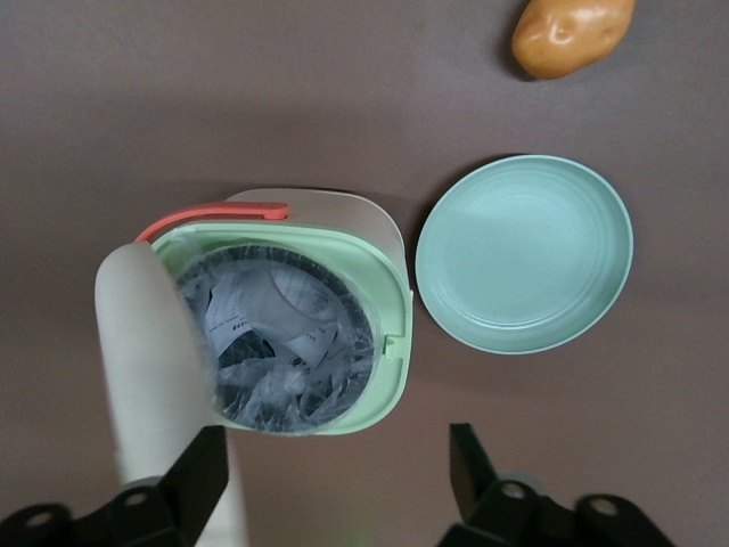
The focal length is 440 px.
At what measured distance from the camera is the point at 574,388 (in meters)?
0.49

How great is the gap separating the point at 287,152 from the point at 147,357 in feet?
0.84

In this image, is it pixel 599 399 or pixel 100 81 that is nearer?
pixel 100 81

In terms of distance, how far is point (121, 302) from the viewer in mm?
218

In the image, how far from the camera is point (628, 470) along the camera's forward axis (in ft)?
1.73

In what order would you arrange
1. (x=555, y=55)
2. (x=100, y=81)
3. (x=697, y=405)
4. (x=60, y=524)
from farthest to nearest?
1. (x=697, y=405)
2. (x=100, y=81)
3. (x=555, y=55)
4. (x=60, y=524)

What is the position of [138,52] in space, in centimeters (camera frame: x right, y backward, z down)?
(-20.6, -38.8, -19.8)

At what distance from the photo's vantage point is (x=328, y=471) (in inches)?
22.05

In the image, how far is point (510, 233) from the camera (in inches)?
16.55

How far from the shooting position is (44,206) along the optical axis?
44.8 centimetres

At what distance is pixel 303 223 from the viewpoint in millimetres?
279

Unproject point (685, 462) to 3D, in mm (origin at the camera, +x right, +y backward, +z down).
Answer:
(376, -517, 224)

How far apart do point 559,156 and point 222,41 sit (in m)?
0.32

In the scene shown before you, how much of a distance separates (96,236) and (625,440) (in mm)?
636

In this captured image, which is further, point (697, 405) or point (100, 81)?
point (697, 405)

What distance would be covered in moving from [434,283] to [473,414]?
0.594 ft

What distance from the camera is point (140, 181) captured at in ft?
1.42

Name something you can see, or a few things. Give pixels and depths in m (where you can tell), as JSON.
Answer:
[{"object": "lid", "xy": [149, 365], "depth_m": 0.208}, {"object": "trash can", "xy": [284, 331]}]
